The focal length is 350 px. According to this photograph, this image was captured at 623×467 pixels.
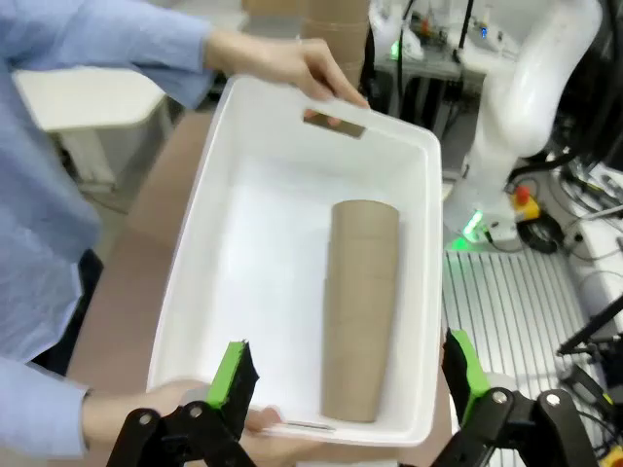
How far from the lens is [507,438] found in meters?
0.085

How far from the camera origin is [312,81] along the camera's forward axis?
0.331 metres

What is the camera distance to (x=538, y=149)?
1.898 ft

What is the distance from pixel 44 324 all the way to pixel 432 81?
6.938 ft

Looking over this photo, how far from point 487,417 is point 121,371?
52.7 cm

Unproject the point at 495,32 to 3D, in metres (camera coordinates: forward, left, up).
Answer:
(2.096, -1.382, 1.573)

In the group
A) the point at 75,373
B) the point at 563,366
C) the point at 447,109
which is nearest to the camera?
the point at 75,373

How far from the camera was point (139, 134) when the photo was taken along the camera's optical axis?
2.144 m

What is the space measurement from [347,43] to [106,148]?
188.8 centimetres

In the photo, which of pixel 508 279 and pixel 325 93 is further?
pixel 508 279

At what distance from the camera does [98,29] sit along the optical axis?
0.981 feet

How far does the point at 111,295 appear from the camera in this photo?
21.08 inches

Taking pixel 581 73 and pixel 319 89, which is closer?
pixel 319 89

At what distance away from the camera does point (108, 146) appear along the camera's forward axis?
1.789 meters

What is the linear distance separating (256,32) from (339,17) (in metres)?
1.417

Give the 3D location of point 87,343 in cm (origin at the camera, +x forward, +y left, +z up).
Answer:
(47.4, 36.6, -16.8)

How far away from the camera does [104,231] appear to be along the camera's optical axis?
1745 mm

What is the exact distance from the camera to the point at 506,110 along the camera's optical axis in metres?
0.566

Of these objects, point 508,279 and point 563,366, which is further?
point 508,279

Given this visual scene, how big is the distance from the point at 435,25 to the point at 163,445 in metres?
2.619

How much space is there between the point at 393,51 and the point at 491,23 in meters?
1.536

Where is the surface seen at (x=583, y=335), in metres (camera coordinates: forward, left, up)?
(0.489, -0.488, -0.171)

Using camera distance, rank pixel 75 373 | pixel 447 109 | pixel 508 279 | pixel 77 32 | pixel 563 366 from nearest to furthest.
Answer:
pixel 77 32
pixel 75 373
pixel 563 366
pixel 508 279
pixel 447 109
